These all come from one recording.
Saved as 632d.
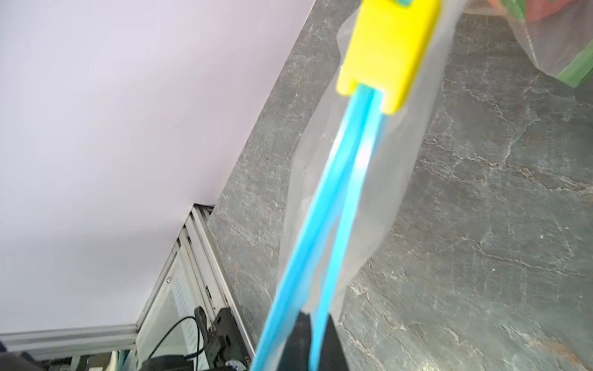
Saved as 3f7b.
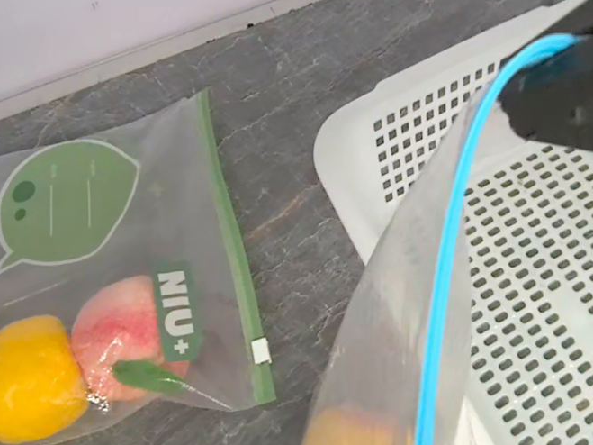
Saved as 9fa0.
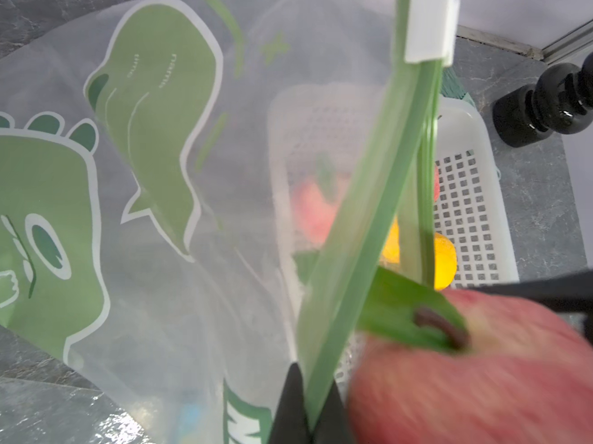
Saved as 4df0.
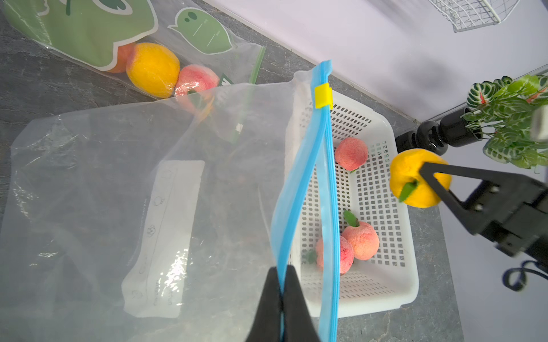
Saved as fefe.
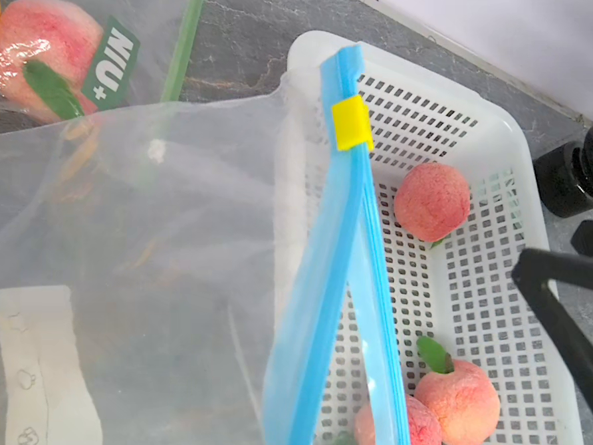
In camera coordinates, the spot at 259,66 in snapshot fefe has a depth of 17.9 in.
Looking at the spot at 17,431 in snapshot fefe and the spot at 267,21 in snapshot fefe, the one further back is the spot at 267,21 in snapshot fefe.
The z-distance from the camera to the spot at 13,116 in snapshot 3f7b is 22.2 in.
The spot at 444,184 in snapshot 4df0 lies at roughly 8.2 in from the camera.
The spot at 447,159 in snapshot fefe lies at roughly 18.6 in from the camera.
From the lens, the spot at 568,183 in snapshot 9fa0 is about 22.8 in away.
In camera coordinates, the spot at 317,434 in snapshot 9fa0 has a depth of 2.8 in.
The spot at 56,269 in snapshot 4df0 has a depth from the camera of 8.9 in.
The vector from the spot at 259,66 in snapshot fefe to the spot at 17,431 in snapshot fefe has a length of 13.9 in.
